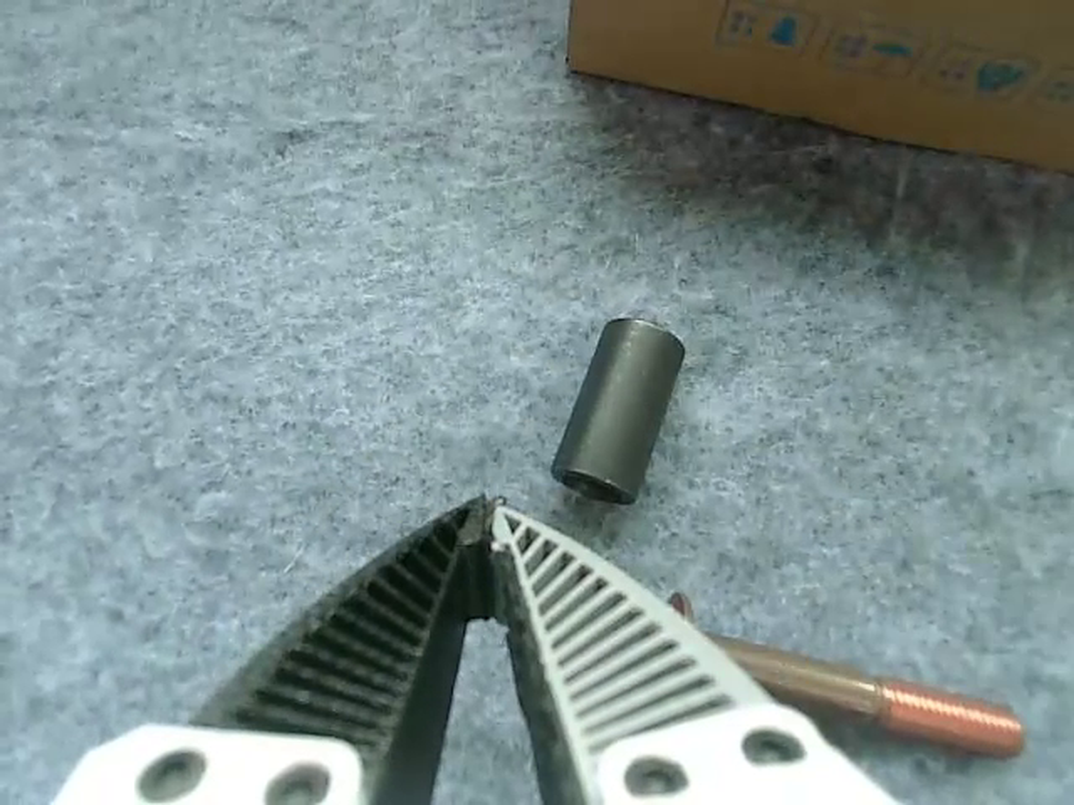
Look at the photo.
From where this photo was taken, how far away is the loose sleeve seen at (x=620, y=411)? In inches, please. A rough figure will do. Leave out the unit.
6
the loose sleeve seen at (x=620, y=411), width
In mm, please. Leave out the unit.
17
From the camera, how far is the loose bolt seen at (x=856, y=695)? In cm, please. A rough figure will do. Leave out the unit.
14
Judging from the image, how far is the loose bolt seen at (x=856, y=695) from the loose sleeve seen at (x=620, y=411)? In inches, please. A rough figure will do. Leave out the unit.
3
